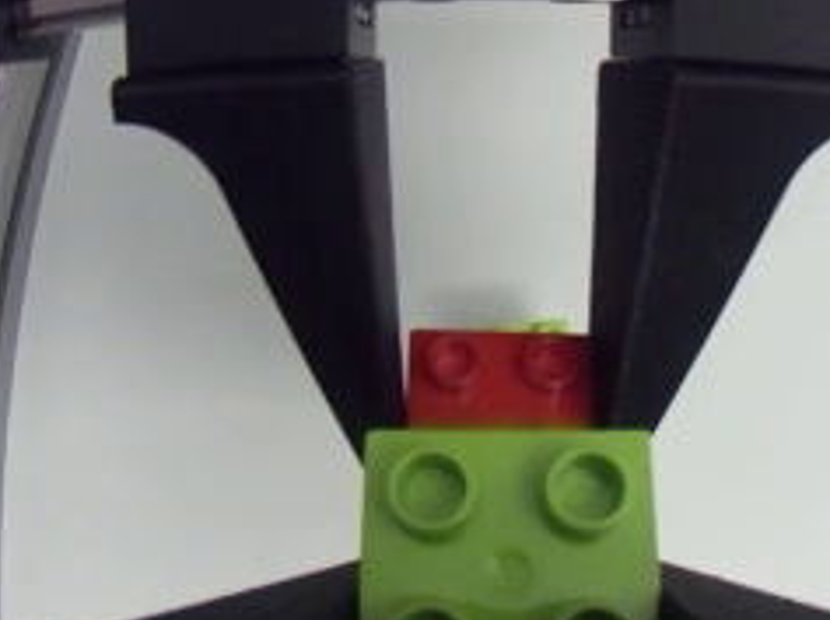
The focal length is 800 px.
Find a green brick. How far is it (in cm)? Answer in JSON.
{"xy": [506, 576], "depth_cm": 8.2}
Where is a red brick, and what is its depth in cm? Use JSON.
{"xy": [499, 369], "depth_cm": 13.3}
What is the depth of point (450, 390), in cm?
13.1
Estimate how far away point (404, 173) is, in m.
0.315
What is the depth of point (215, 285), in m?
0.284
